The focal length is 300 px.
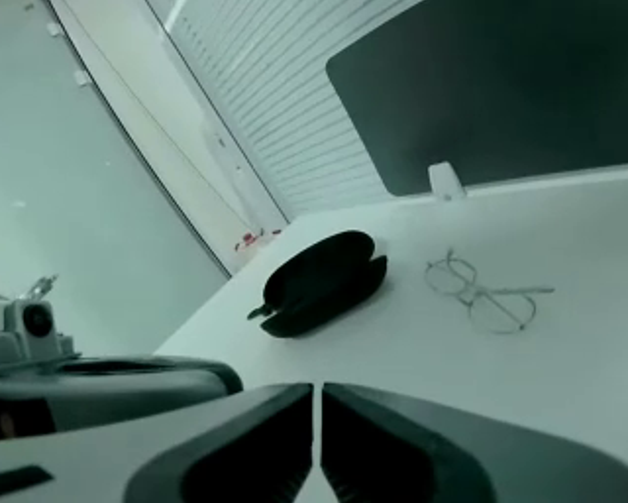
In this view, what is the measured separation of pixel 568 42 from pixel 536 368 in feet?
0.940

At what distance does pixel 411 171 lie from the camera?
0.398 m

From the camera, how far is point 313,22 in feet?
1.208

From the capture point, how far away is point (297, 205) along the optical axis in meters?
0.696

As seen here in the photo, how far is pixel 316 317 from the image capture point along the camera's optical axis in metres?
0.305

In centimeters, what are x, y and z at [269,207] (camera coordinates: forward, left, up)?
(74.1, 11.3, 11.2)

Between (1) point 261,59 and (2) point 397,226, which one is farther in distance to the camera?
(1) point 261,59

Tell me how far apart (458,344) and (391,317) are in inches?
2.95

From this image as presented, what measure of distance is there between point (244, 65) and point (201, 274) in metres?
1.151

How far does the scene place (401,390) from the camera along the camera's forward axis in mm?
208

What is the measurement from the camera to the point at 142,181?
4.219 ft

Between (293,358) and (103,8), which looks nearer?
(293,358)

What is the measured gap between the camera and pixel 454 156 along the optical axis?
0.343 m

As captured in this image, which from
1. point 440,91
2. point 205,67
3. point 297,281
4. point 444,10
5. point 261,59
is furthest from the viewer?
point 205,67

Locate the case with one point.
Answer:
(322,279)

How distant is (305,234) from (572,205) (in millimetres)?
428

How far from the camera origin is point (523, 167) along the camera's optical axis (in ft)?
0.964

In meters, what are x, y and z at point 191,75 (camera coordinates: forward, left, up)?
(0.599, 0.288, 0.408)
